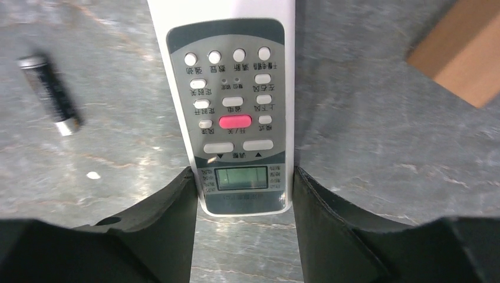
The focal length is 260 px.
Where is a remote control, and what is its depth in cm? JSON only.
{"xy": [226, 38], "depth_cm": 9.7}
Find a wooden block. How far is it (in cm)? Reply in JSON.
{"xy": [455, 56], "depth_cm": 8.9}
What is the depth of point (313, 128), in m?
0.135
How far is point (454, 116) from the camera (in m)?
0.126
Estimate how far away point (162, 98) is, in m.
0.132
